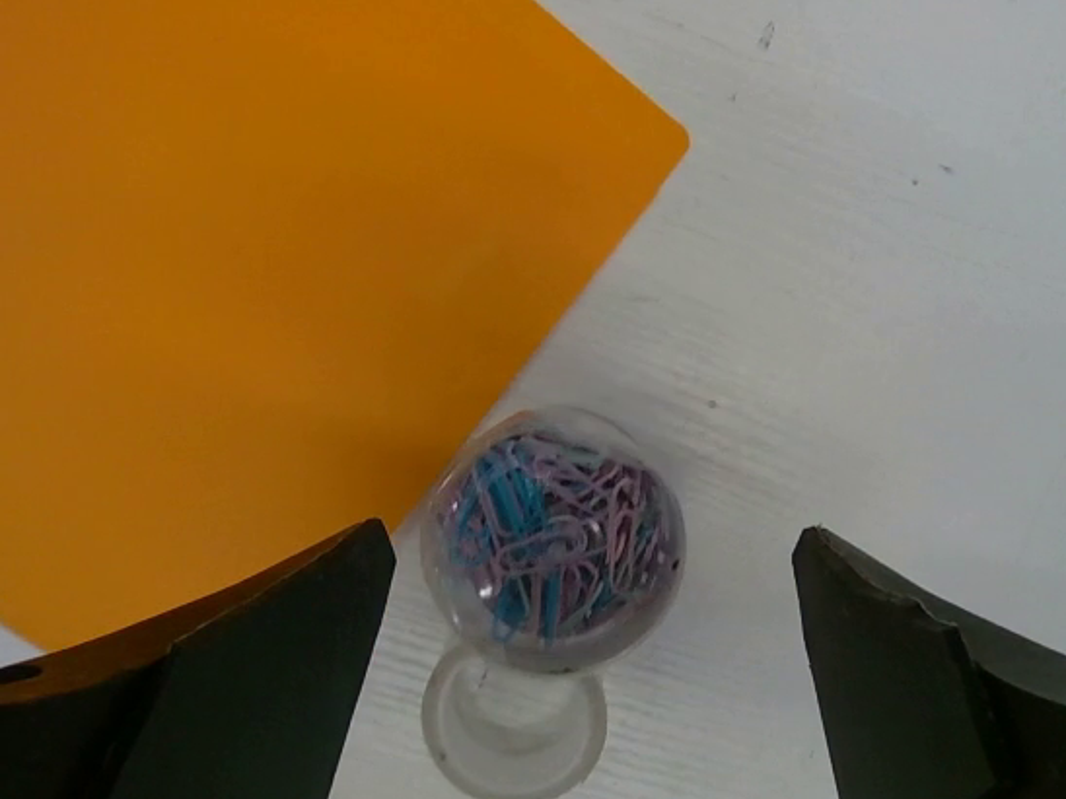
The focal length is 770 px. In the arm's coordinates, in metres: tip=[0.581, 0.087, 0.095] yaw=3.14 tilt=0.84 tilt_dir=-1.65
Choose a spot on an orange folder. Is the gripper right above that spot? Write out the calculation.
Orange folder: at (234, 253)
Spot straight below the gripper: (586, 526)
Gap right in the image ~ -0.091 m
Gap up in the image ~ 0.067 m
Image right, in the arm's axes = (cos(yaw), sin(yaw)) = (cos(3.14), sin(3.14)) = (-1.000, 0.002)
Image up, in the arm's axes = (-sin(yaw), cos(yaw)) = (-0.002, -1.000)
Move = gap right * image right + gap up * image up = -0.091 * (-1.000, 0.002) + 0.067 * (-0.002, -1.000) = (0.091, -0.067) m
New position = tip + move = (0.581, 0.087) + (0.091, -0.067) = (0.672, 0.020) m
Length of the move = sqrt(0.091**2 + (-0.067)**2) = 0.113 m
Lined up (within 0.02 m)? 0.113 >= 0.02, so no
